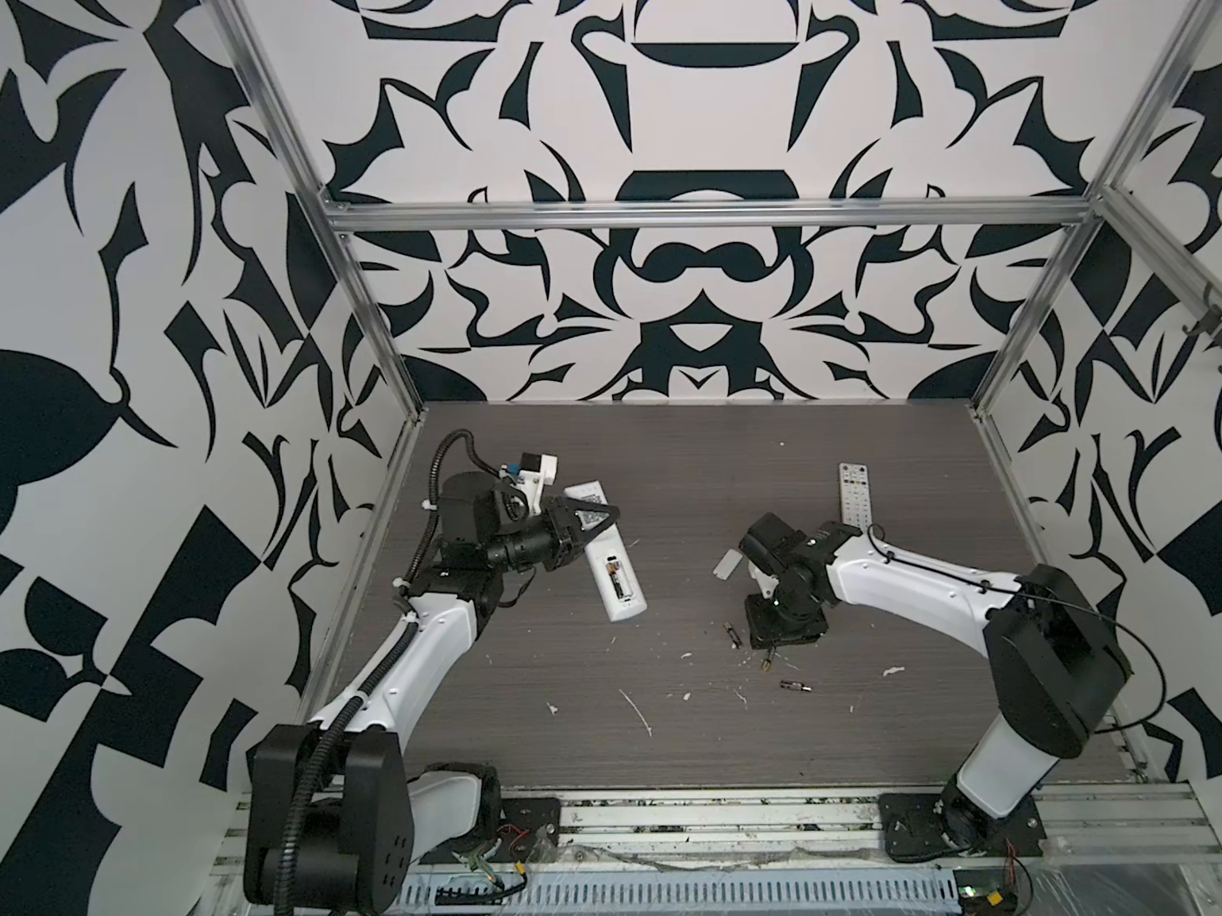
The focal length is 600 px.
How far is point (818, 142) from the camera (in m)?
0.883
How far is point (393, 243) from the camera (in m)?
1.022
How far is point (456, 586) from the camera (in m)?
0.608
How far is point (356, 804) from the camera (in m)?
0.408
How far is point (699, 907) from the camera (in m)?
0.703
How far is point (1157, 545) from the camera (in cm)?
83.3
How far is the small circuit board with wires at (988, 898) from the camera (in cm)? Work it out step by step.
Real size ≈ 6.9 cm
Edges: (958, 898), (1018, 898)
Size in pixels = 1018 - 958 = 60 px
Depth = focal length · real size / size in pixels = 600 · 6.9 / 60 = 69.0 cm
